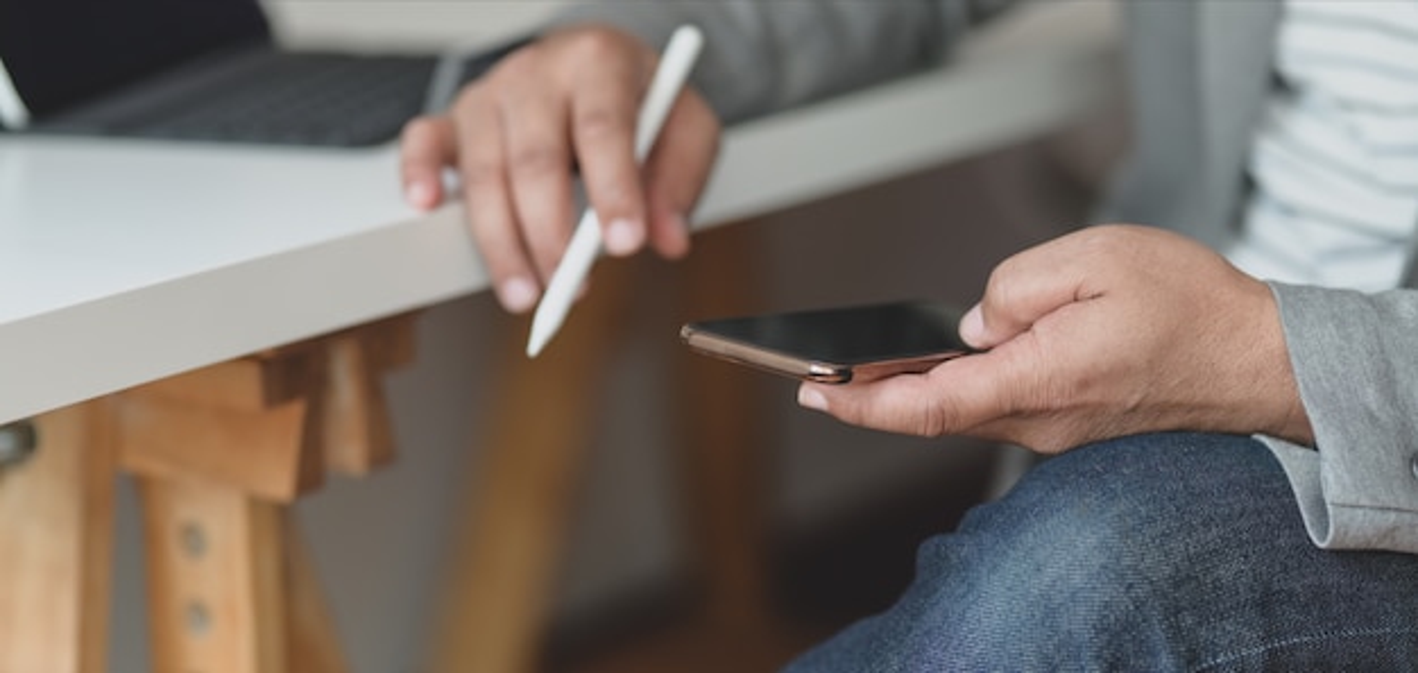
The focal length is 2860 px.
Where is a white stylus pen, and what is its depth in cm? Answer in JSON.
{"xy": [590, 223], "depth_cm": 118.6}
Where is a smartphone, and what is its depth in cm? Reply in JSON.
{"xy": [836, 341], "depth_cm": 106.8}
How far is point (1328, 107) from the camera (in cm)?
129.3
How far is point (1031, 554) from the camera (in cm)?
103.0
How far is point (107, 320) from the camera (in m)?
1.020
